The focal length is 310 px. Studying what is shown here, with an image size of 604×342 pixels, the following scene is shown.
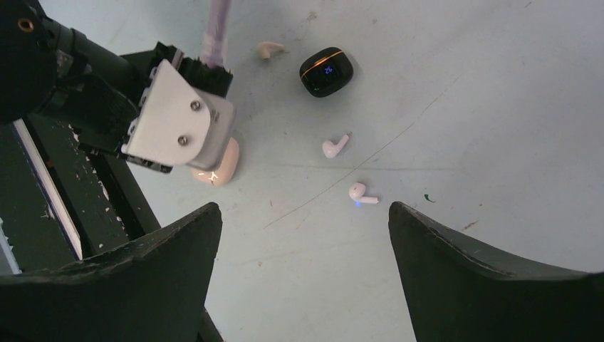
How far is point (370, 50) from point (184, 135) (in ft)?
0.829

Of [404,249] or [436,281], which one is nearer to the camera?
[436,281]

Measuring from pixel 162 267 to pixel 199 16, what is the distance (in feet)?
1.165

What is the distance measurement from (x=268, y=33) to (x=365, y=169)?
0.191 metres

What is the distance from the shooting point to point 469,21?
0.334 metres

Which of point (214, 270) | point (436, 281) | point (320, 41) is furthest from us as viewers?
point (320, 41)

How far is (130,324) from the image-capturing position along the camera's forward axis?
0.241ft

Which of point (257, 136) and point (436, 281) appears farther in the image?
point (257, 136)

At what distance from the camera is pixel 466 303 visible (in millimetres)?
76

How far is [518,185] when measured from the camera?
30.3 centimetres

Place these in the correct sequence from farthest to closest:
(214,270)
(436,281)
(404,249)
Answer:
(214,270) > (404,249) > (436,281)

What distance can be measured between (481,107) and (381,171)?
0.125m

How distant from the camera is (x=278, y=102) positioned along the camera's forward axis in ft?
1.106

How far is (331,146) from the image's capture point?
1.028 feet

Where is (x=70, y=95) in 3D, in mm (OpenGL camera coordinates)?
(-139, 45, -180)

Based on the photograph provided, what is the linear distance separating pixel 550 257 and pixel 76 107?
1.343 feet

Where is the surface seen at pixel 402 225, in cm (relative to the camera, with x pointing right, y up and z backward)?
(4.0, -2.2, -12.6)

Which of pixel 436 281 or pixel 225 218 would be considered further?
pixel 225 218

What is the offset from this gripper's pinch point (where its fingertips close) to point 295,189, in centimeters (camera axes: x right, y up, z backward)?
(-0.8, -0.1, -17.2)

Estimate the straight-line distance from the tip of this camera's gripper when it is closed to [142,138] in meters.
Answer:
0.088

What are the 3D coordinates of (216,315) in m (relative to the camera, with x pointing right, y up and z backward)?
(-0.089, -0.146, -0.309)

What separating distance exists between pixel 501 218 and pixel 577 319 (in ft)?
0.961

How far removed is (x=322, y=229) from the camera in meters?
0.313

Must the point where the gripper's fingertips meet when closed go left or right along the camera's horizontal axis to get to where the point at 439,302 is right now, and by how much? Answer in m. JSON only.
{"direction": "right", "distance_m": 0.042}

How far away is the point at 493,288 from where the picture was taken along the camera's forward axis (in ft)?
0.214

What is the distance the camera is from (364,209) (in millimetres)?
312

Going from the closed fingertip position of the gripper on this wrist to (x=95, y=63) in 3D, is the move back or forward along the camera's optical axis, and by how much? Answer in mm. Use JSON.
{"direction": "forward", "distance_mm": 37}
